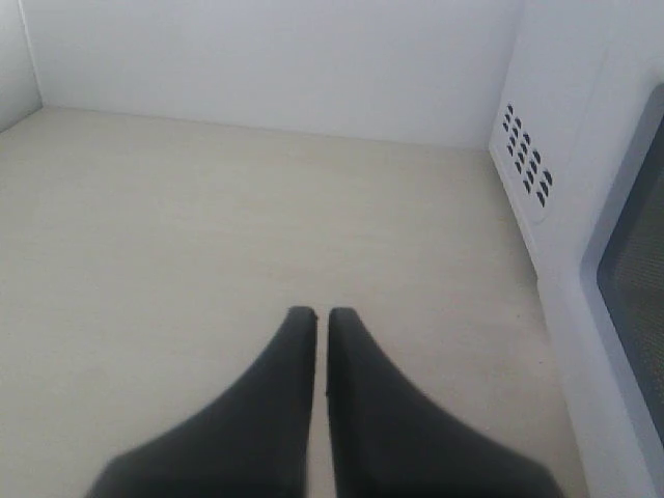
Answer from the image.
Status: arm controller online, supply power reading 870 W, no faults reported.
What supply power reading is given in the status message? 870 W
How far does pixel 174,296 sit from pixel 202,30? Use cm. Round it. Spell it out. Thirty-six centimetres.
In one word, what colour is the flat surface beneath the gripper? Beige
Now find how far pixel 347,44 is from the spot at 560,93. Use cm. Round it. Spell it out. Twenty-seven centimetres.
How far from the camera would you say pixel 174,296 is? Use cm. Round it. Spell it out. Thirty-nine centimetres.
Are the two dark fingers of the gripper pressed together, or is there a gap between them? There is a narrow gap between the two fingers.
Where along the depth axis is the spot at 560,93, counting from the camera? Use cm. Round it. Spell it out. Forty centimetres.
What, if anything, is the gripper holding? Nothing
